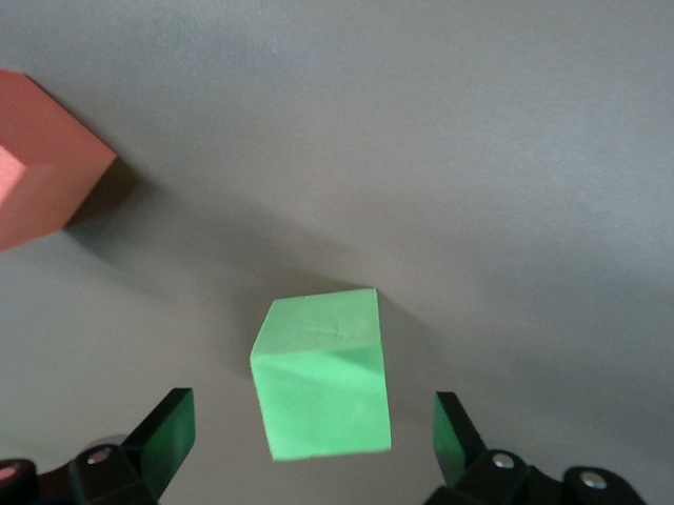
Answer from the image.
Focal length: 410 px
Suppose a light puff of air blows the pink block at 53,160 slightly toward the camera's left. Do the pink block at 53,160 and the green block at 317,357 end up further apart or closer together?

further apart

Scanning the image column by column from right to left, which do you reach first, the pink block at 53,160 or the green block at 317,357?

the green block

